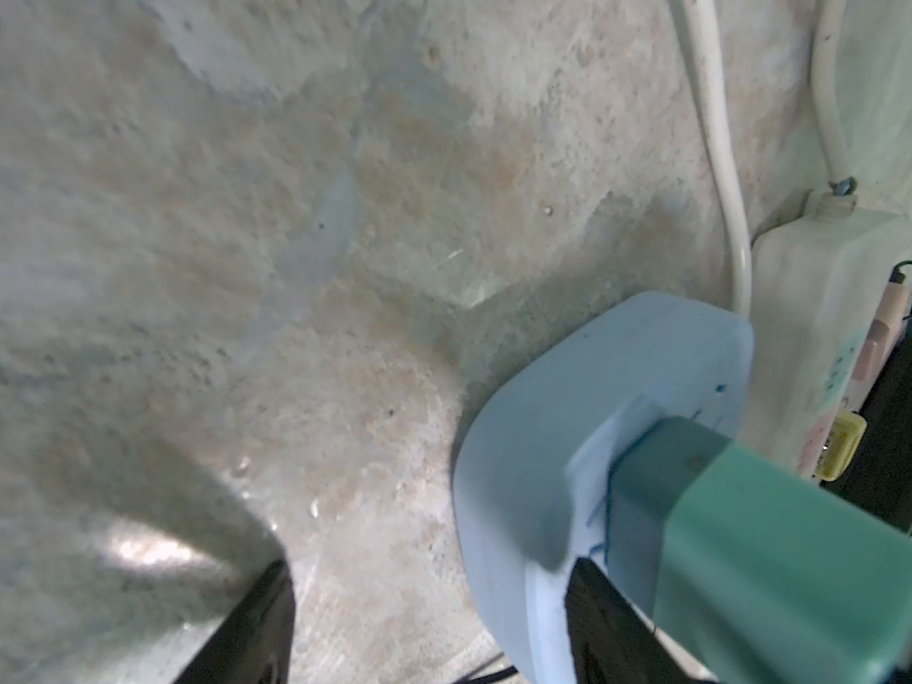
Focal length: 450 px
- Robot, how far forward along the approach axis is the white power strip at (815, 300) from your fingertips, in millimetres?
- 86mm
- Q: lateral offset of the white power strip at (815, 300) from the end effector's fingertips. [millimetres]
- Right: 141mm
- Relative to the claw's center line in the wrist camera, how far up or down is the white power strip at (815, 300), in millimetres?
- Up: 21mm
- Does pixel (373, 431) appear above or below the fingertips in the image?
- Above
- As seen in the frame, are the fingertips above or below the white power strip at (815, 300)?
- Below
